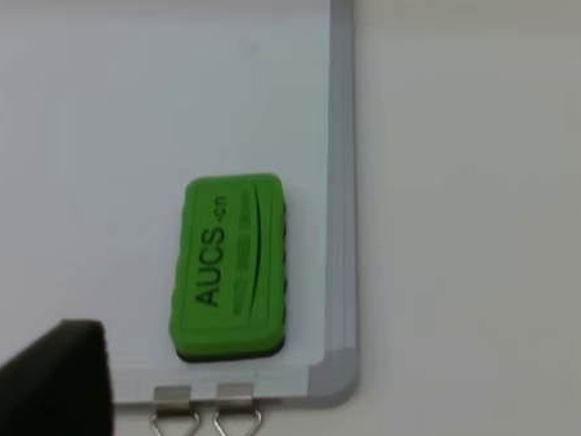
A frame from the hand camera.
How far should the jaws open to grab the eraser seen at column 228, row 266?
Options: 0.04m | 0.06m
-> 0.06m
